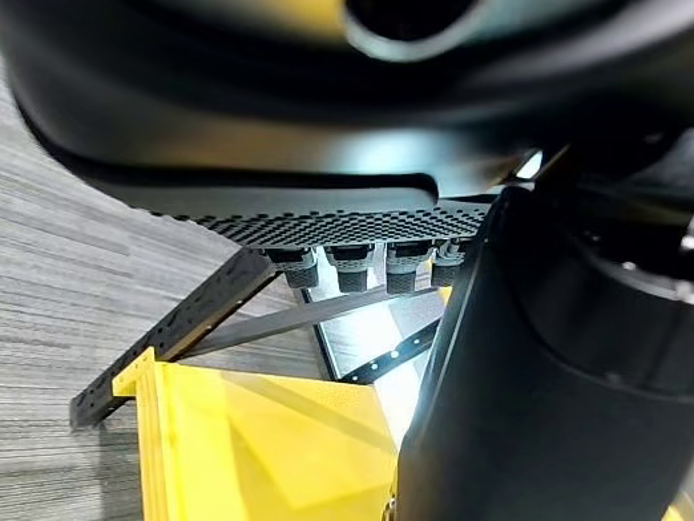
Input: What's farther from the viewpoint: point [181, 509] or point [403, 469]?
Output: point [181, 509]
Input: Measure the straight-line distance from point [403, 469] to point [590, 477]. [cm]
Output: 4.4cm
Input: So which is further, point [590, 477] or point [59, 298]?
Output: point [59, 298]
